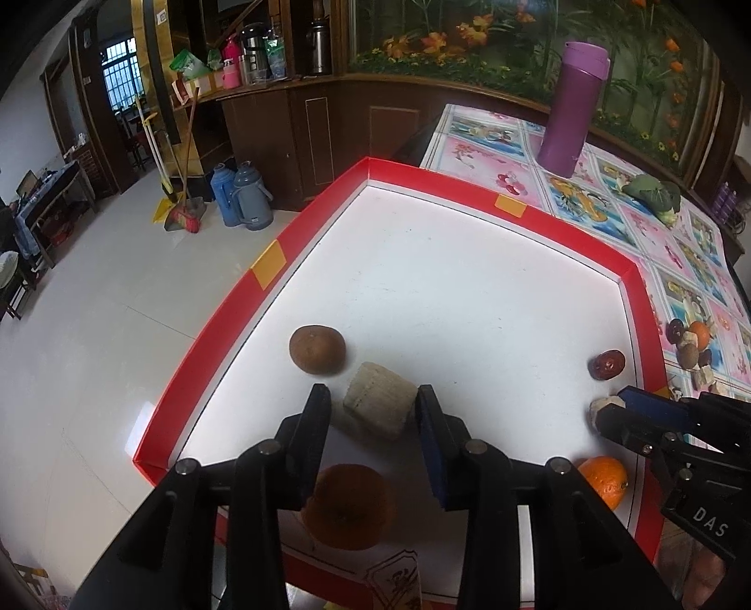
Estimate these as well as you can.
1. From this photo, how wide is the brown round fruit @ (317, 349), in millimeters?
Something like 26 mm.
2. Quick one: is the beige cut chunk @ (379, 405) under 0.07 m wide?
yes
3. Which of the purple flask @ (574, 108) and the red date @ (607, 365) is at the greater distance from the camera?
I'd go with the purple flask.
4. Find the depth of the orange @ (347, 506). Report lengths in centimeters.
That's 8 cm.
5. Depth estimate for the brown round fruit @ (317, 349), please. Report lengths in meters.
Its depth is about 0.12 m.
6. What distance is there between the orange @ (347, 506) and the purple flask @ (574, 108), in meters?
Straight line: 0.46 m.
